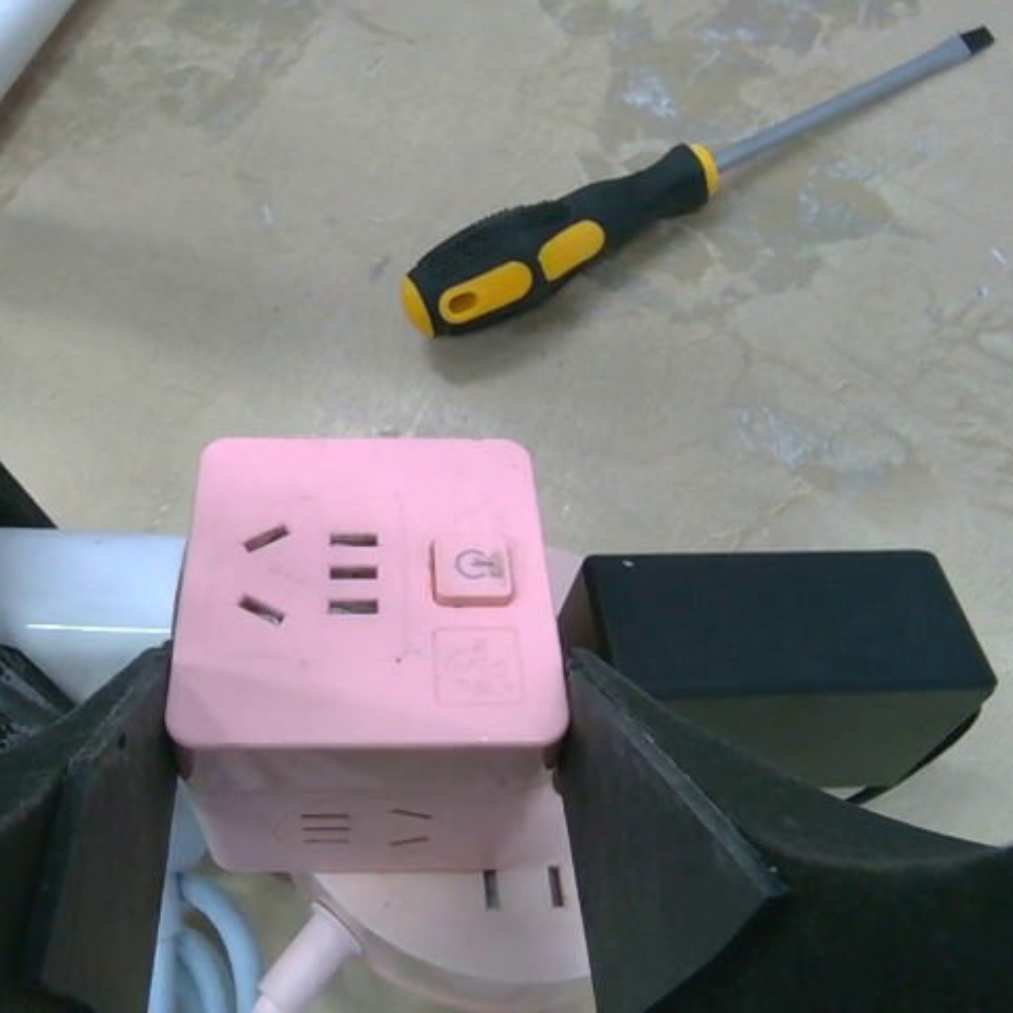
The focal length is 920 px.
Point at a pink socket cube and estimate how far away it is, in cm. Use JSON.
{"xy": [366, 718], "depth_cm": 13.1}
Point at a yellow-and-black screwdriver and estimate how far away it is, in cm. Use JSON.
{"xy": [497, 269], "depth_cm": 26.8}
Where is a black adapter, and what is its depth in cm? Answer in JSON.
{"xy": [807, 653], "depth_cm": 15.1}
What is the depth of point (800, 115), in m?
0.287
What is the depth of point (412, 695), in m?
0.132
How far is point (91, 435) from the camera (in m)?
0.321
